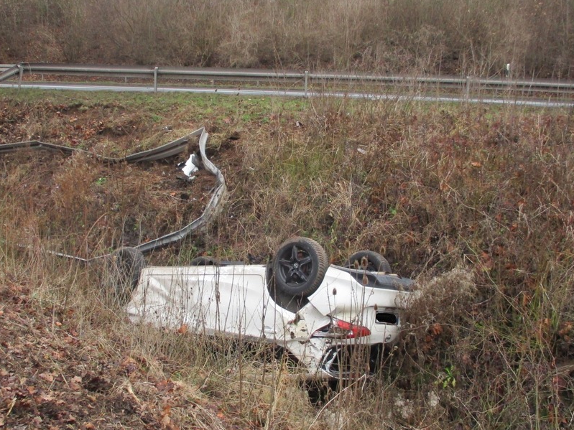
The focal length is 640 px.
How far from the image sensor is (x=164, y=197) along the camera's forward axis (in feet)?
39.2

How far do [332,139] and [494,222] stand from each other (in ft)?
13.4

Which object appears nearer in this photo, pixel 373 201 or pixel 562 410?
pixel 562 410

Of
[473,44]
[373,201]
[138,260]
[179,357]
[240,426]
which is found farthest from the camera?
[473,44]

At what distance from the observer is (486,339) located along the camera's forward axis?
710cm

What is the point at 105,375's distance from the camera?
444 cm

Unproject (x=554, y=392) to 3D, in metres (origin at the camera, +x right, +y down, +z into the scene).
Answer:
(2.47, 1.64, 6.08)

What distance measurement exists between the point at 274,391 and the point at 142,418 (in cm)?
140

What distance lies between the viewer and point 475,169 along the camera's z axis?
32.4 ft

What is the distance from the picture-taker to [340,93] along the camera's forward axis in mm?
12695

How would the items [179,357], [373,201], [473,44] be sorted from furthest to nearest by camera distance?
1. [473,44]
2. [373,201]
3. [179,357]

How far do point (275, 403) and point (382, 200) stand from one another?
241 inches

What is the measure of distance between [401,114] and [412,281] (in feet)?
17.8

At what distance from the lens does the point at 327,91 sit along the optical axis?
12824mm

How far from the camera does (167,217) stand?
11612 millimetres

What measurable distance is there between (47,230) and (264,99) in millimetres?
5846

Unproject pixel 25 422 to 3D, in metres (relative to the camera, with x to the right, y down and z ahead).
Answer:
(-1.44, 1.15, 3.48)

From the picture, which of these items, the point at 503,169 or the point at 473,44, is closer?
the point at 503,169

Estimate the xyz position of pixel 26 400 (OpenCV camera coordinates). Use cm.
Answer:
(-151, 108, 366)

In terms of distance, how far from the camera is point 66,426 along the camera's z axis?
3.60m

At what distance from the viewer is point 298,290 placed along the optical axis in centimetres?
663

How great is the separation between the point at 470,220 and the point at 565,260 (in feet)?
5.54

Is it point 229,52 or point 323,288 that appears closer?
point 323,288
